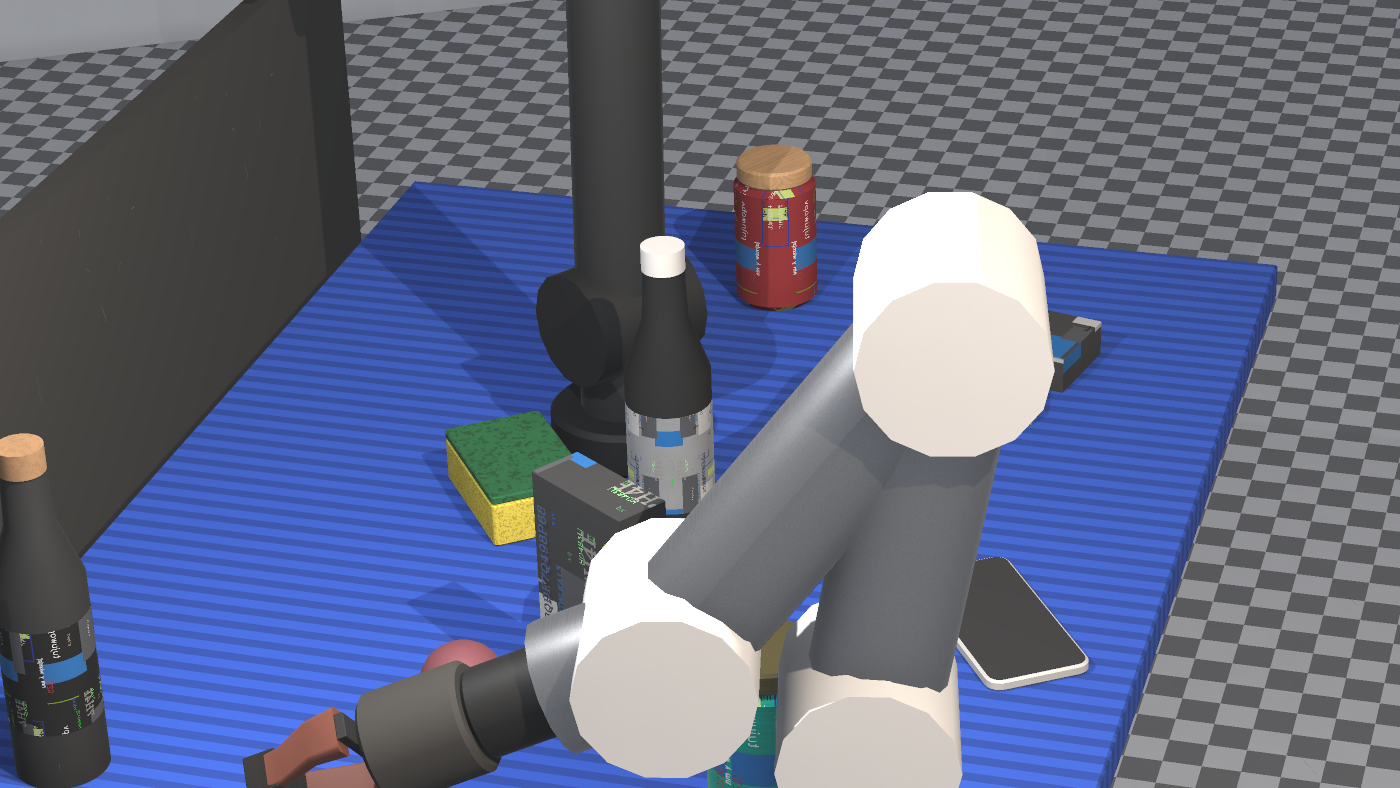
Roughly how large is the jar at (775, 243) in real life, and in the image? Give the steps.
True span ≈ 13.0 cm
Edges: (773, 145), (777, 310)
Apparent span = √((777 - 773)² + (310 - 145)²) = 165 px
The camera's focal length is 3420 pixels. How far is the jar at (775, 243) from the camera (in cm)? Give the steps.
Distance = focal length × true span / apparent span = 3420 × 13.0 / 165 = 269.5 cm
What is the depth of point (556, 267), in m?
2.802
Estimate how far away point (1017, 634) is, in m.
2.265
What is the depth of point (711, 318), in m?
2.711
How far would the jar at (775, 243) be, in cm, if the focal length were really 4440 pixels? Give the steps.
Distance = focal length × true span / apparent span = 4440 × 13.0 / 165 = 349.8 cm
